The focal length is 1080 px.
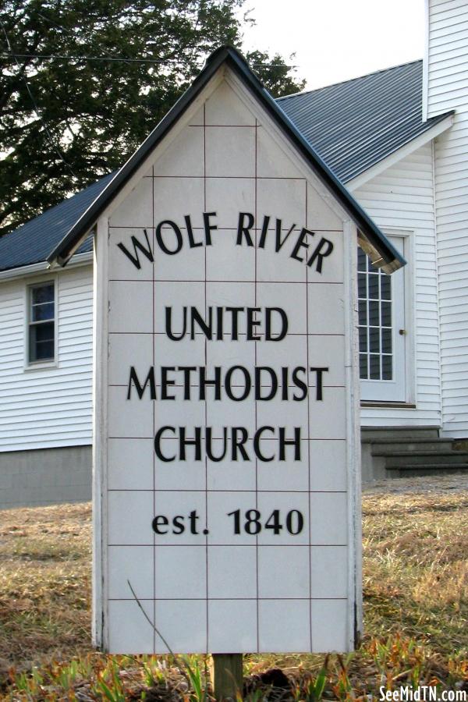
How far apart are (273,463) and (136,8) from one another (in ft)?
99.9

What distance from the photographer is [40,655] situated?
202 inches

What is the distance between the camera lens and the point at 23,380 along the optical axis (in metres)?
18.2

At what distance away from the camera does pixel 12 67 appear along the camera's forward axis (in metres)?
31.6

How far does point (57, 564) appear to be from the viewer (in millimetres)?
6941

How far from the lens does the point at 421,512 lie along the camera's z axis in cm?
840

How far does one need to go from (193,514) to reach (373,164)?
9721mm

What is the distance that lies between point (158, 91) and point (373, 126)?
17491mm

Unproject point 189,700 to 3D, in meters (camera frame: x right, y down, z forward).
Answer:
(-0.18, 1.38, 4.27)

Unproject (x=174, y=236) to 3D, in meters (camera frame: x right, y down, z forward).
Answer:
(-0.24, -0.46, 4.33)

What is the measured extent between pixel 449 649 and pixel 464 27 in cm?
1079

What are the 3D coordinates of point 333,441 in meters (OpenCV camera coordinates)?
(0.39, 0.36, 4.28)

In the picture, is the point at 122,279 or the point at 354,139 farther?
the point at 354,139

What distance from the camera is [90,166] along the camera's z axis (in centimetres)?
3189

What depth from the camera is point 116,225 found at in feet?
14.2

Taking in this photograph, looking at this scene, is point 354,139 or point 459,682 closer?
point 459,682

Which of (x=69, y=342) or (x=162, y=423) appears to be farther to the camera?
(x=69, y=342)

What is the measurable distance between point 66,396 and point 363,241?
13437 millimetres

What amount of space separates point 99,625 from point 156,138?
1923mm

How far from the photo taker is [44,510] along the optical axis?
11.7 metres

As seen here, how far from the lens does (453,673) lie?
4.70 meters
